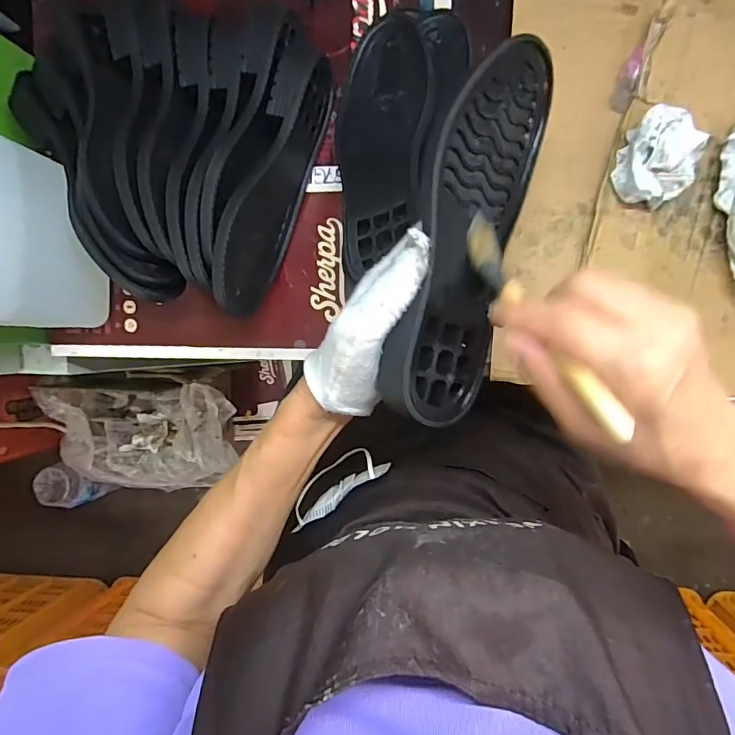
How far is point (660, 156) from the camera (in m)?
0.33
